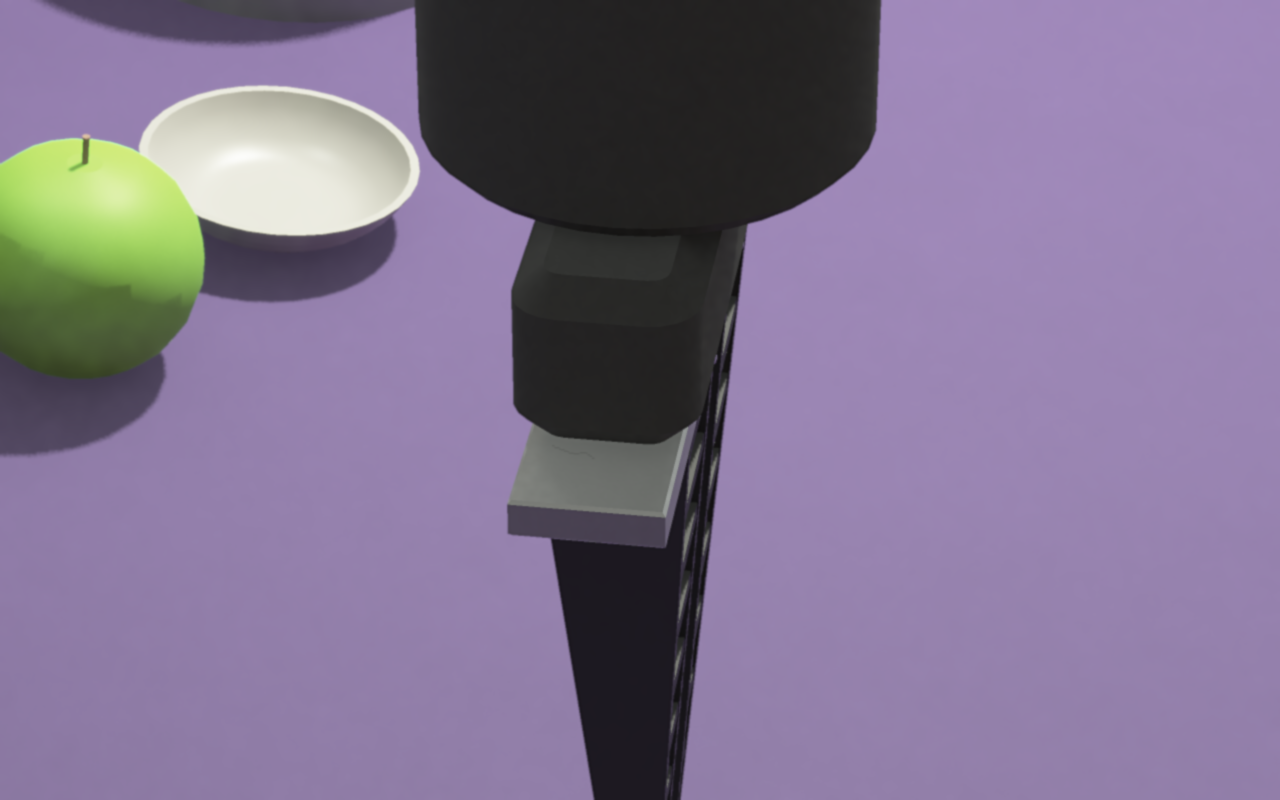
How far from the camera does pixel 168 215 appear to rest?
1239 mm

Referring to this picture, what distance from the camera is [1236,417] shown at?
1.337 meters

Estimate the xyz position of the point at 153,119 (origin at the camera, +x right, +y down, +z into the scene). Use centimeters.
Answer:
(-18.2, -10.5, 140.9)

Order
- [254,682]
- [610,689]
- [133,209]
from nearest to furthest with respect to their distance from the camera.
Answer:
1. [610,689]
2. [254,682]
3. [133,209]

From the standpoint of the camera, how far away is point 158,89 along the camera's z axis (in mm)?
1427

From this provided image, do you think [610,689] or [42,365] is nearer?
[610,689]

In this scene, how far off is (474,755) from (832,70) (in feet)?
2.068

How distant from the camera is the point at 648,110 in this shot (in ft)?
1.704

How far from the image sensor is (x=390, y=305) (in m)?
1.327

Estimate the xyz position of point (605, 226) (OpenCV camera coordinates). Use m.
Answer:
(-0.005, -0.024, 0.530)

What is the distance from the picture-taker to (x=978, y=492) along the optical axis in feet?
4.199

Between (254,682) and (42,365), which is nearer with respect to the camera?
(254,682)

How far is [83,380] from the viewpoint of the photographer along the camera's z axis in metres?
1.268

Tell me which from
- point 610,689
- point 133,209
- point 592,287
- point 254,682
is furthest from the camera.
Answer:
point 133,209

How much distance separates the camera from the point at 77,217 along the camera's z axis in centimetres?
122.1

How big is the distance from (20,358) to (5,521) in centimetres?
6.8

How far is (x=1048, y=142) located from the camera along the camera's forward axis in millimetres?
1478

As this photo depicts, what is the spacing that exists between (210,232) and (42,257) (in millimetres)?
115

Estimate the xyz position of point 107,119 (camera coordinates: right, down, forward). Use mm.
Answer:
(-198, -104, 1405)

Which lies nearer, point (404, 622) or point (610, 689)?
point (610, 689)

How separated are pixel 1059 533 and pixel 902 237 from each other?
181 mm

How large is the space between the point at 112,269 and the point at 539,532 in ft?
2.343

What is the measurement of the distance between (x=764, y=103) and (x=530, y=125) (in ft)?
0.107
